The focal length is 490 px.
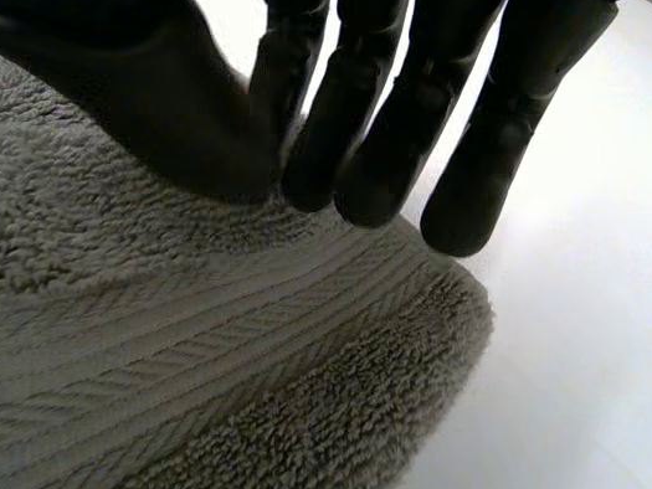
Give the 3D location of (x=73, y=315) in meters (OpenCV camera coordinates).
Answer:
(-0.068, 0.019, 0.129)

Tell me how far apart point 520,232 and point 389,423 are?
113 mm

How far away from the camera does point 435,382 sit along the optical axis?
15.7 cm

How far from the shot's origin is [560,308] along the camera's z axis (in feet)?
0.642

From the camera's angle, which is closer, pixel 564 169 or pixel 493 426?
pixel 493 426

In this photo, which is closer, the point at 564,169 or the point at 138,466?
the point at 138,466

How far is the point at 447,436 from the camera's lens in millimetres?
148

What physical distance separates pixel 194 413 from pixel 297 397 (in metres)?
0.029

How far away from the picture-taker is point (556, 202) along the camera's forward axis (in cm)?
23.8

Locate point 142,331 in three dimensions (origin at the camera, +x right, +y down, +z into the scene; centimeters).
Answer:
(-4.9, 2.3, 12.7)

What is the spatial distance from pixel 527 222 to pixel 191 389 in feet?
0.535

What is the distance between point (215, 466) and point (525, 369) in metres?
0.110

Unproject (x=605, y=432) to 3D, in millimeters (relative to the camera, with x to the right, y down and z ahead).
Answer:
(94, 64, 167)

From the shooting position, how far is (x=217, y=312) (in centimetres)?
14.0

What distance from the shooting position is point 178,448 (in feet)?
0.406

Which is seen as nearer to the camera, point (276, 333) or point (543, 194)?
point (276, 333)

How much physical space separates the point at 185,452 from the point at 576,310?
0.157 meters

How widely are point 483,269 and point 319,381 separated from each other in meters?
0.086

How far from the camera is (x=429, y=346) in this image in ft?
0.538

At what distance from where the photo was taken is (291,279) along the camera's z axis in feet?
0.531

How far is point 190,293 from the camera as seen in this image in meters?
0.141
